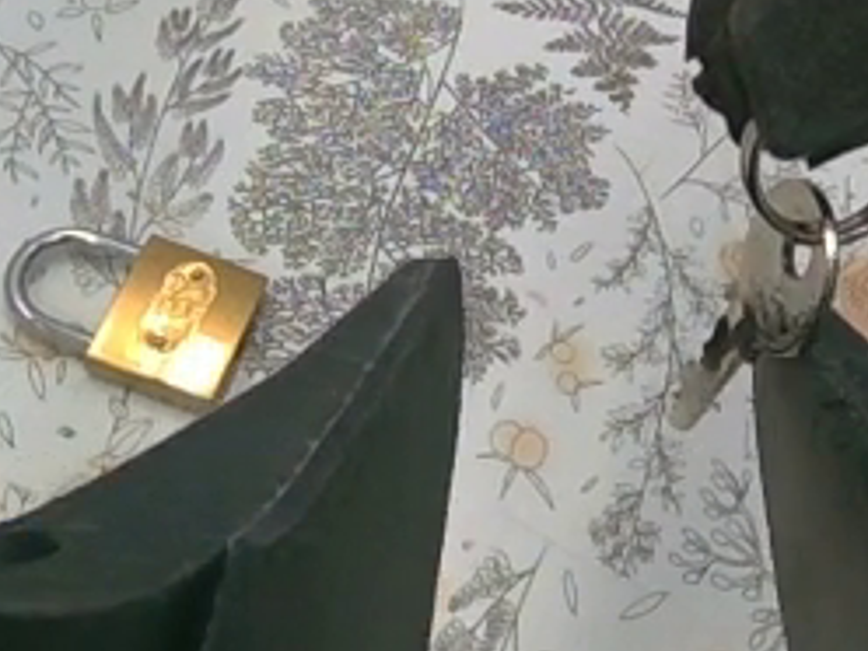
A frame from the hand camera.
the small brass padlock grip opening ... 34 mm
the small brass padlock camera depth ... 326 mm
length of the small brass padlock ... 58 mm
